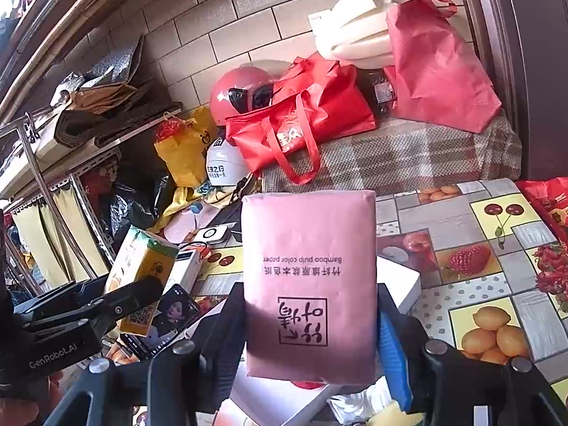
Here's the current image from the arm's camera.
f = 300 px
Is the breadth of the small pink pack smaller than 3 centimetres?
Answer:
no
